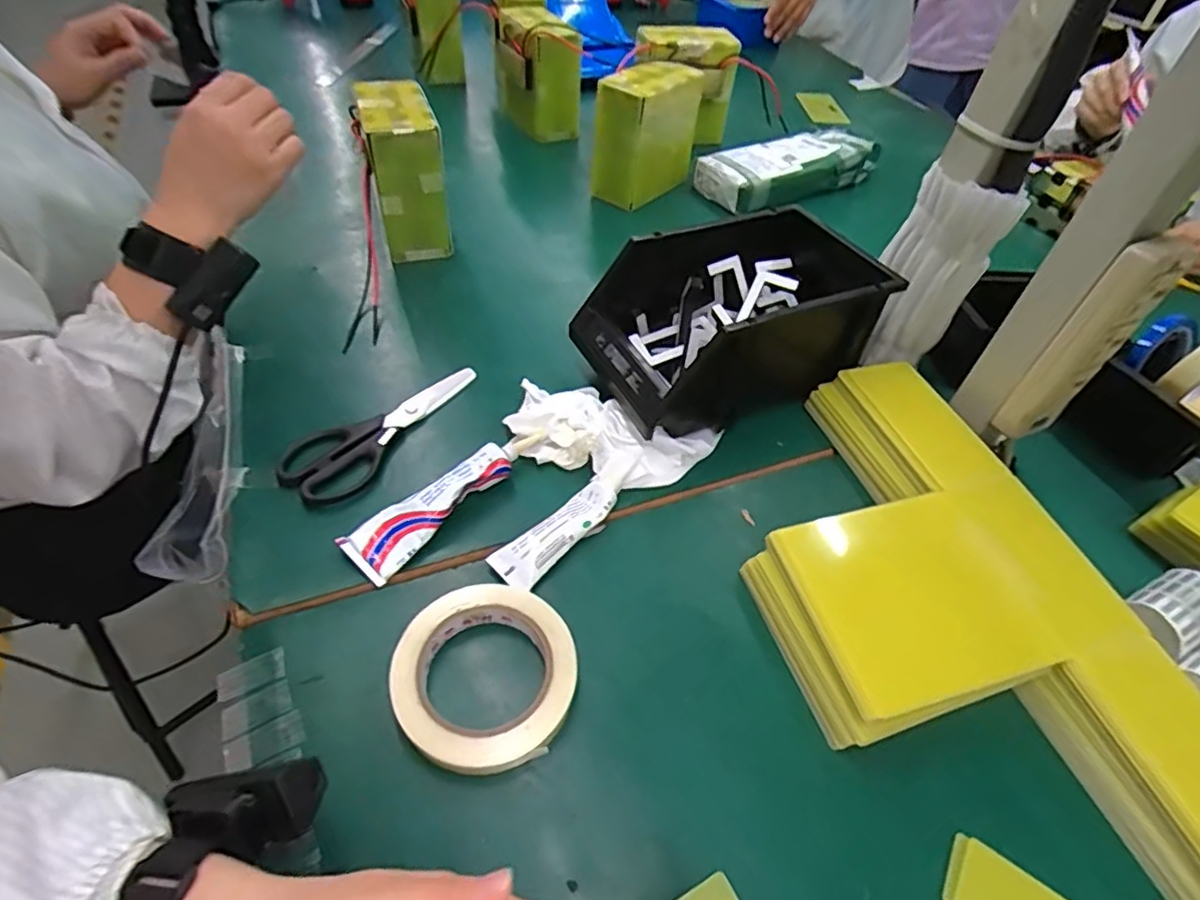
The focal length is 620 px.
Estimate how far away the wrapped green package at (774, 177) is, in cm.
91.8
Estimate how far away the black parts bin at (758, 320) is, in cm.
58.9
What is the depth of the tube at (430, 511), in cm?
49.0
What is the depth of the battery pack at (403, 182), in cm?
72.0
